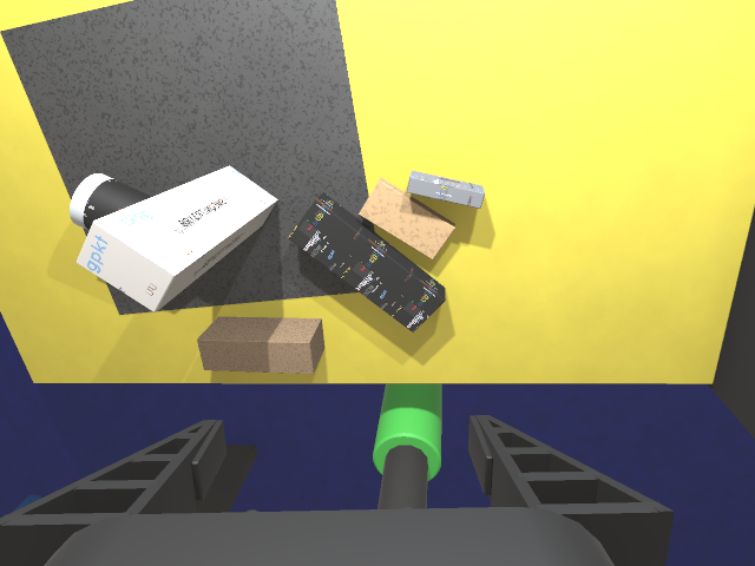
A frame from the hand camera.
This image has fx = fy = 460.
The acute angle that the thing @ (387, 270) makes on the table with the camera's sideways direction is 38 deg.
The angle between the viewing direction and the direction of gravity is 25 deg.
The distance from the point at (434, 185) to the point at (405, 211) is 4.6 cm.
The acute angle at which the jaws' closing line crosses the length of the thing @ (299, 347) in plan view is 2 deg.
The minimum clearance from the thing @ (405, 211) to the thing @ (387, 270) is 0.9 cm.
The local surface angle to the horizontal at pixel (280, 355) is 0 deg.
